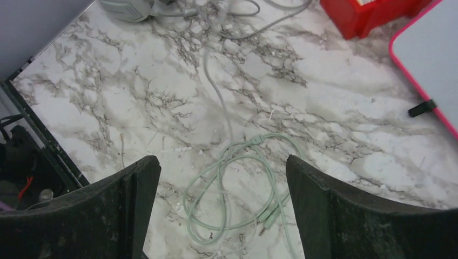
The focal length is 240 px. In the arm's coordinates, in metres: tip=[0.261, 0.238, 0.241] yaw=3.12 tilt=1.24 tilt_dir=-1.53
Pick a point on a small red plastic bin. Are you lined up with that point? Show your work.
Small red plastic bin: at (357, 17)
Spot straight below the gripper: (256, 194)
Error right in the image ≈ 0.172 m
Error up in the image ≈ 0.251 m
Image right, in the arm's axes = (cos(yaw), sin(yaw)) = (cos(3.12), sin(3.12)) = (-1.000, 0.022)
Image up, in the arm's axes = (-sin(yaw), cos(yaw)) = (-0.022, -1.000)
Move = error right × image right + error up × image up = 0.172 × (-1.000, 0.022) + 0.251 × (-0.022, -1.000) = (-0.178, -0.247) m
New position = tip + move = (0.261, 0.238) + (-0.178, -0.247) = (0.083, -0.009) m
Length of the move = √((-0.178)² + (-0.247)²) = 0.304 m
Lined up (within 0.02 m)? 0.304 ≥ 0.02, so no
